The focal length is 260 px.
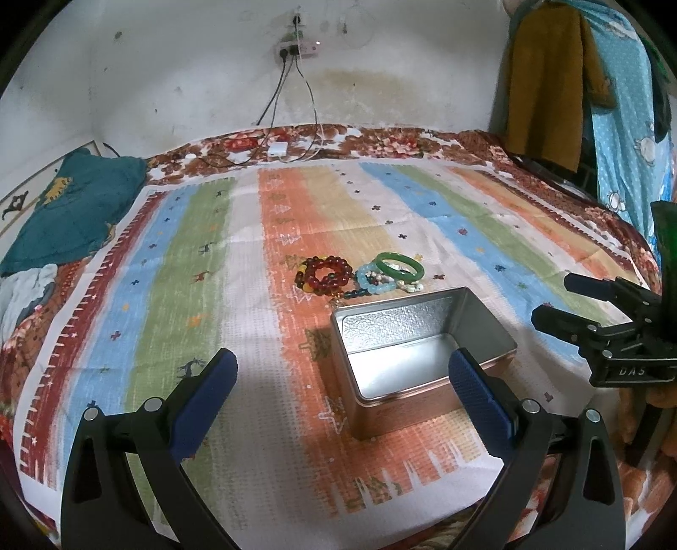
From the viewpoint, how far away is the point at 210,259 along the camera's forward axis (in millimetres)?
379

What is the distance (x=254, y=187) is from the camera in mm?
612

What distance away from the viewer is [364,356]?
254 mm

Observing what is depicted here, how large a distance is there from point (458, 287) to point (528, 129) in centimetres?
131.3

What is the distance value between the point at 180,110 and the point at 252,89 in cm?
32.7

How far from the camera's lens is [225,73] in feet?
2.403

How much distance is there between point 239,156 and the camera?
0.823 meters

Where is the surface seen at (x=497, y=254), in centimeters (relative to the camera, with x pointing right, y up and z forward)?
(29.3, 4.8, 42.8)

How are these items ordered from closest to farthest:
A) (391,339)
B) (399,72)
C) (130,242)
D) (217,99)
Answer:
1. (391,339)
2. (130,242)
3. (217,99)
4. (399,72)

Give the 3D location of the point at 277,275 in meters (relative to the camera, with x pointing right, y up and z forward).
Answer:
(-0.091, 0.006, 0.355)

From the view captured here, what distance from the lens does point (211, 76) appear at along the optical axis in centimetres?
71.8

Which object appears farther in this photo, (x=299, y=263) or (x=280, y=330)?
(x=299, y=263)

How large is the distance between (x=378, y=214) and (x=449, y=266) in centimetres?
19.5

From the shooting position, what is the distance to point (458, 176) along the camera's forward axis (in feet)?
2.617

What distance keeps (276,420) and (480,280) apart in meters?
0.334

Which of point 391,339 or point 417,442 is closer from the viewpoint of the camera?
point 417,442

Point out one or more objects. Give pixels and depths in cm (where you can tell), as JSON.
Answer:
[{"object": "pale blue bead bracelet", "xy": [375, 280]}, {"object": "open silver tin box", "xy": [423, 338], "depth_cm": 27.0}, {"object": "dark red bead bracelet", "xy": [323, 273]}, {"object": "teal pillow", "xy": [71, 203]}, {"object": "green bangle", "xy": [400, 266]}, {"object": "white charger", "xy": [277, 149], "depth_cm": 86.7}]

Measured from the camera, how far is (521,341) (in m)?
0.262
